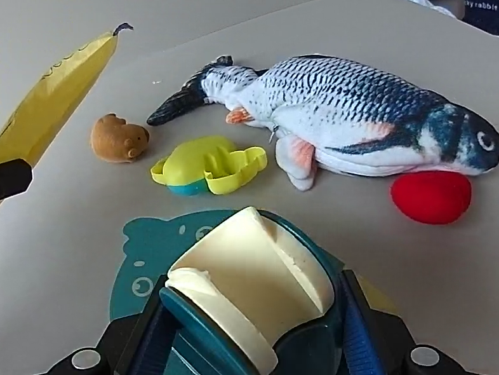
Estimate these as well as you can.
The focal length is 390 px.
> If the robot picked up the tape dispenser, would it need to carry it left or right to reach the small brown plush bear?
left
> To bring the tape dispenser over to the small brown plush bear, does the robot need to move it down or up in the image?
up
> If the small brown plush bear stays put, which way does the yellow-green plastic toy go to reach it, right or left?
left
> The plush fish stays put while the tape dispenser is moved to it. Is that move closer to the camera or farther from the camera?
farther
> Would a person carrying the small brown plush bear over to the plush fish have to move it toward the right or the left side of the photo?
right
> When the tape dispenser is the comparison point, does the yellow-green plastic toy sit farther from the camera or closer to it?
farther
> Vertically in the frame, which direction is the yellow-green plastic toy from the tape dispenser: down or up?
up
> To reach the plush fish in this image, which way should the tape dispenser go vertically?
up
